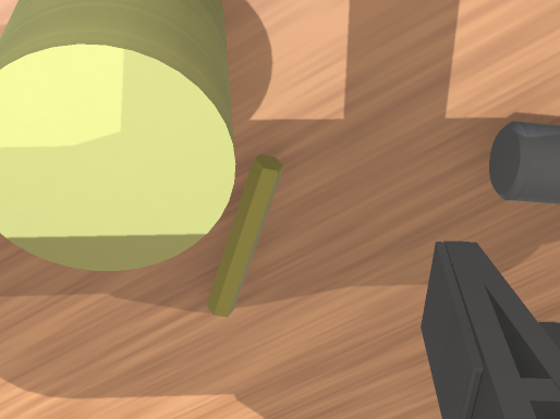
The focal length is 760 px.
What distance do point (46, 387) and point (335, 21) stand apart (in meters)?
0.101

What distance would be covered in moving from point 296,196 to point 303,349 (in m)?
0.041

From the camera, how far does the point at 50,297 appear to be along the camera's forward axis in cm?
14.7

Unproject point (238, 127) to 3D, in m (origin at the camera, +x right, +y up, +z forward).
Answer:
(-0.007, 0.014, 0.128)

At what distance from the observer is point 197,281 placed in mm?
148

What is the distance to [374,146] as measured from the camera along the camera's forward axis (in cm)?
13.2

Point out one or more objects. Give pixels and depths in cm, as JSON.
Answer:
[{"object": "cylinder", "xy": [106, 106], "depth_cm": 7.9}]

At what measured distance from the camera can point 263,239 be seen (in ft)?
0.470

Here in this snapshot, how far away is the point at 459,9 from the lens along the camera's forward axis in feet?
0.387

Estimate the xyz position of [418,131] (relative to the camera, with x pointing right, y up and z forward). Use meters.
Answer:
(0.024, 0.014, 0.131)

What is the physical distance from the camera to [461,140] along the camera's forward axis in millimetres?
133

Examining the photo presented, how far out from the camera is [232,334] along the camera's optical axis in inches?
6.23

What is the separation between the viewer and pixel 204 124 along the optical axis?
0.267ft
